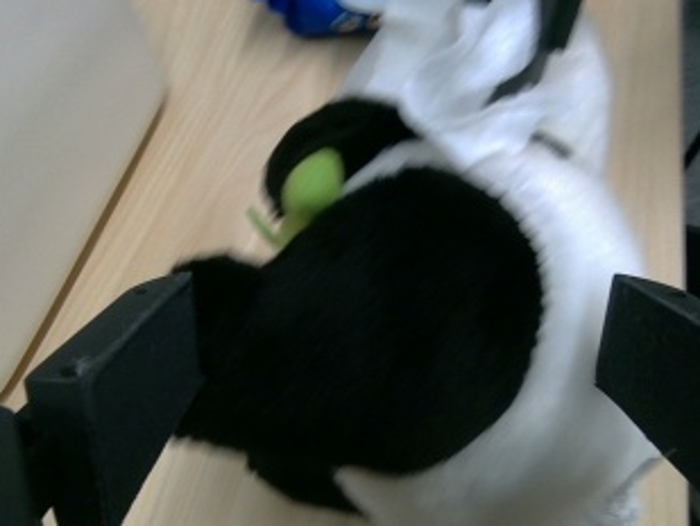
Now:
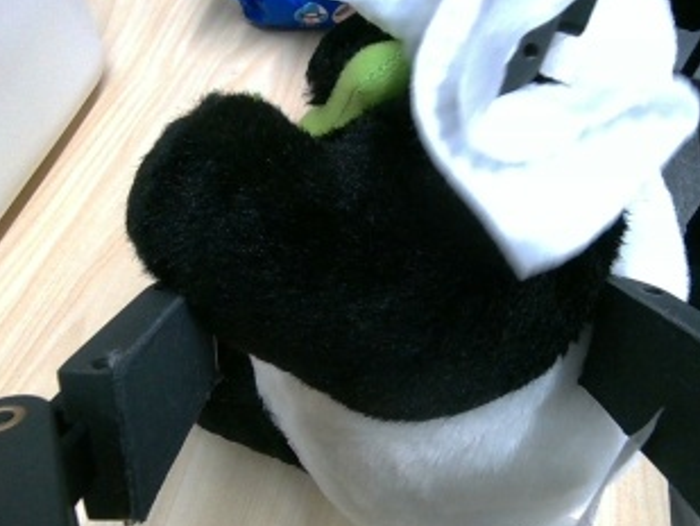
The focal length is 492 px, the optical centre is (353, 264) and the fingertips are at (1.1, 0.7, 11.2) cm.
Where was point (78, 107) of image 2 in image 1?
[145, 130]
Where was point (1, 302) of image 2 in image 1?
[97, 304]
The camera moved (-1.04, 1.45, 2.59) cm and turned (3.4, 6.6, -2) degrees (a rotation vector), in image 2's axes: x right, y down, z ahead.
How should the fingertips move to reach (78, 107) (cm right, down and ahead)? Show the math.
Same point in image 1: (145, 130)
Lens distortion: small
With the camera's turn undone = (145, 130) rotated by (-3.4, -6.6, 2) degrees = (83, 146)
Shift in y = 146 - 107 = 39 px
Pixels from centre = 146 - 264 = -118 px
Depth = (focal length * move down - pixels from centre * move ahead) / shift = (492 * 1.45 - (-118) * 2.59) / 39 = (713.4 - (-305.62)) / 39 = 1019.02 / 39 = 26.1 cm
Right of the camera ~ -14.7 cm
Down from the camera ~ -8.4 cm
Offset = (right, down, depth) - fingertips = (-14.7, -8.4, 26.1) - (1.1, 0.7, 11.2) = (-15.8, -9.1, 14.9) cm
Is that point where the fingertips would close? no
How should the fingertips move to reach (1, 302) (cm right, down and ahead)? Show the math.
Same point in image 1: (97, 304)
Lens distortion: small
With the camera's turn undone = (97, 304) rotated by (-3.4, -6.6, 2) degrees = (16, 327)
Shift in y = 327 - 302 = 25 px
Pixels from centre = 327 - 264 = 63 px
Depth = (focal length * move down - pixels from centre * move ahead) / shift = (492 * 1.45 - 63 * 2.59) / 25 = (713.4 - 163.17) / 25 = 550.23 / 25 = 22.0 cm
Right of the camera ~ -15.9 cm
Down from the camera ~ 1.7 cm
Offset = (right, down, depth) - fingertips = (-15.9, 1.7, 22.0) - (1.1, 0.7, 11.2) = (-17.0, 1.0, 10.8) cm
Is that point where the fingertips would close? no
